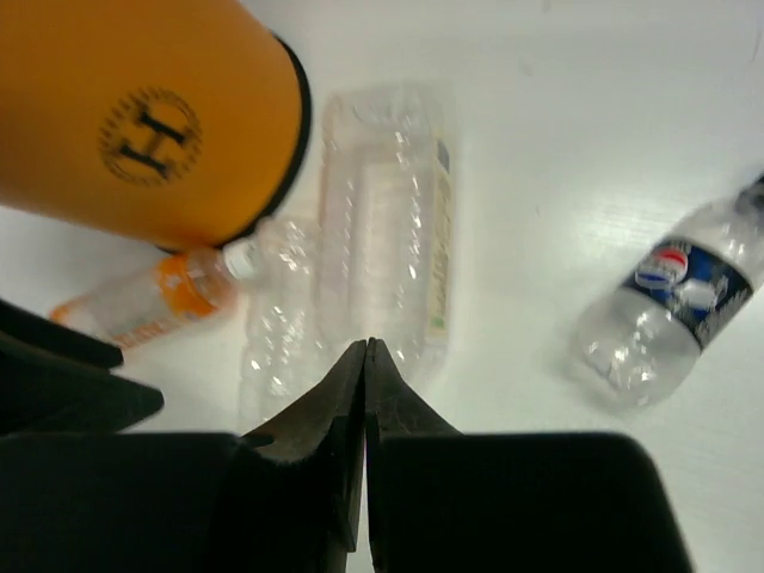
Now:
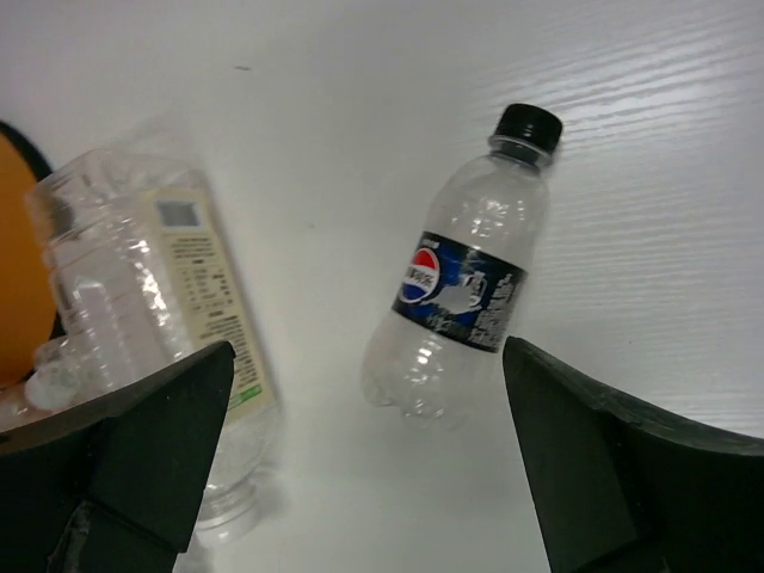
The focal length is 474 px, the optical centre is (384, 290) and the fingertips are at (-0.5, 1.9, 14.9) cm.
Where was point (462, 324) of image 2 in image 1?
[695, 315]
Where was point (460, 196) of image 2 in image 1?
[717, 220]
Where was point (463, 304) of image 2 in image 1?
[704, 299]
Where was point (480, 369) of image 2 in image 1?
[687, 360]
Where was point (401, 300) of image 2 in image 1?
[637, 282]
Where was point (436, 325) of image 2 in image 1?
[674, 308]
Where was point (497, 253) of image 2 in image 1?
[741, 271]
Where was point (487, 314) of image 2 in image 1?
[716, 317]
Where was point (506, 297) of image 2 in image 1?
[733, 309]
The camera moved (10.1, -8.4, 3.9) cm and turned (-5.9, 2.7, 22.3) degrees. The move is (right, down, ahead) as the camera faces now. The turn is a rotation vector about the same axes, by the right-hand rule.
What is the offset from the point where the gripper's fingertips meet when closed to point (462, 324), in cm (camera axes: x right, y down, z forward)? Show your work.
Same point in image 1: (695, 315)
Lens distortion: small
Without the rotation = (695, 315) rotated by (5.9, -2.7, -22.3) degrees = (645, 154)
Shift in x = 645 - 462 = 183 px
Pixels from centre = 645 - 384 = 261 px
Depth = (focal length * move right - pixels from centre * move ahead) / shift = (474 * 10.1 - 261 * 3.9) / 183 = (4787.4 - 1017.9) / 183 = 3769.5 / 183 = 20.6 cm
Right of the camera = (x - centre x) * depth / focal length = (462 - 384) * 20.6 / 474 = 3.4 cm
Down from the camera = (y - centre y) * depth / focal length = (324 - 290) * 20.6 / 474 = 1.5 cm
From the fingertips = (right, down, depth) - fingertips = (3.4, 1.5, 20.6) - (-0.5, 1.9, 14.9) = (3.9, -0.4, 5.7) cm
If I closed now, would that point be between the fingertips? no
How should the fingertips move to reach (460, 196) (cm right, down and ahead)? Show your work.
Same point in image 1: (717, 220)
Lens distortion: small
Without the rotation = (717, 220) rotated by (5.9, -2.7, -22.3) degrees = (635, 55)
Shift in x = 635 - 460 = 175 px
Pixels from centre = 635 - 384 = 251 px
Depth = (focal length * move right - pixels from centre * move ahead) / shift = (474 * 10.1 - 251 * 3.9) / 175 = (4787.4 - 978.9) / 175 = 3808.5 / 175 = 21.8 cm
Right of the camera = (x - centre x) * depth / focal length = (460 - 384) * 21.8 / 474 = 3.5 cm
Down from the camera = (y - centre y) * depth / focal length = (196 - 290) * 21.8 / 474 = -4.3 cm
From the fingertips = (right, down, depth) - fingertips = (3.5, -4.3, 21.8) - (-0.5, 1.9, 14.9) = (4.0, -6.2, 6.9) cm
If I closed now, would that point be between the fingertips? no
